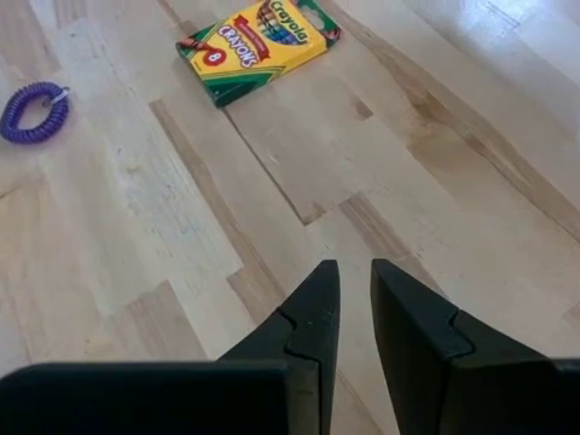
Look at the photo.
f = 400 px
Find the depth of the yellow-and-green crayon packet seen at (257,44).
approx. 30.3 centimetres
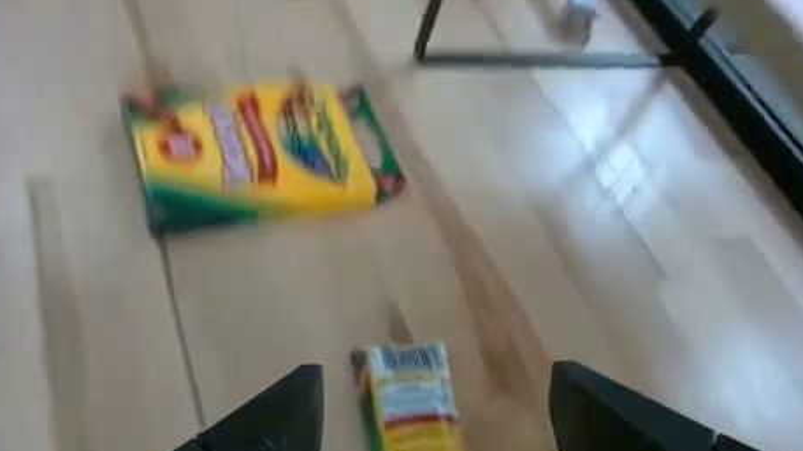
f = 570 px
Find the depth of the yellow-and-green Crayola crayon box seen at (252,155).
approx. 24.9 centimetres
